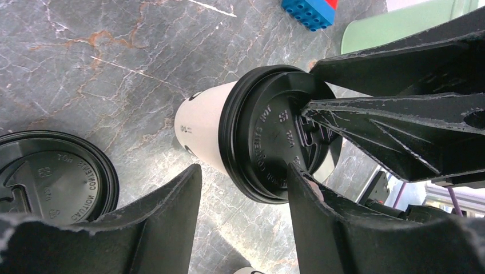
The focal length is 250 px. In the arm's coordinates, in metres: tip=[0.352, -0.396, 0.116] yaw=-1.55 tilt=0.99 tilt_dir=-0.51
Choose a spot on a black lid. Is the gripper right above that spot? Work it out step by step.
Black lid: at (268, 137)
Going straight down, the gripper lands at: (243, 168)
Error right in the image ≈ 0.005 m
Error up in the image ≈ 0.020 m
Image right, in the arm's axes = (cos(yaw), sin(yaw)) = (cos(-1.55), sin(-1.55)) = (0.021, -1.000)
Image up, in the arm's axes = (-sin(yaw), cos(yaw)) = (1.000, 0.021)
Move = error right × image right + error up × image up = 0.005 × (0.021, -1.000) + 0.020 × (1.000, 0.021) = (0.020, -0.005) m
New position = tip + move = (0.352, -0.396) + (0.020, -0.005) = (0.372, -0.401) m
Distance to move = √(0.020² + (-0.005)²) = 0.021 m
Lined up (within 0.02 m)? 0.021 ≥ 0.02, so no
